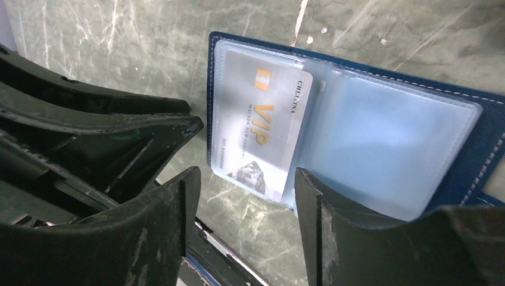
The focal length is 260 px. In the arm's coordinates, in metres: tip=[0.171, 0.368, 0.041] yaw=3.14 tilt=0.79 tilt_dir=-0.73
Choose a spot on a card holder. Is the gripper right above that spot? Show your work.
Card holder: pixel (444, 180)
Going straight down, the gripper lands at: (265, 163)
Error right in the picture ≈ 0.091 m
Error up in the picture ≈ 0.013 m, after correcting for the viewing angle (in raw pixels, the point is below the landing spot)
Picture right, in the arm's axes = (cos(yaw), sin(yaw)) = (cos(3.14), sin(3.14)) = (-1.000, 0.002)
Picture up, in the arm's axes = (-sin(yaw), cos(yaw)) = (-0.002, -1.000)
Move = error right · picture right + error up · picture up = 0.091 · (-1.000, 0.002) + 0.013 · (-0.002, -1.000) = (-0.091, -0.013) m
Goal = tip + move = (0.171, 0.368) + (-0.091, -0.013) = (0.080, 0.355) m
Length of the move = √((-0.091)² + (-0.013)²) = 0.092 m
Lined up (within 0.02 m)? 0.092 ≥ 0.02, so no
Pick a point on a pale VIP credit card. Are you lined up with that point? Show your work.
Pale VIP credit card: pixel (262, 89)
Going straight down, the gripper lands at: (265, 163)
Error right in the picture ≈ -0.001 m
Error up in the picture ≈ 0.046 m
Picture right, in the arm's axes = (cos(yaw), sin(yaw)) = (cos(3.14), sin(3.14)) = (-1.000, 0.002)
Picture up, in the arm's axes = (-sin(yaw), cos(yaw)) = (-0.002, -1.000)
Move = error right · picture right + error up · picture up = -0.001 · (-1.000, 0.002) + 0.046 · (-0.002, -1.000) = (0.001, -0.046) m
Goal = tip + move = (0.171, 0.368) + (0.001, -0.046) = (0.172, 0.322) m
Length of the move = √(0.001² + (-0.046)²) = 0.046 m
Lined up (within 0.02 m)? 0.046 ≥ 0.02, so no
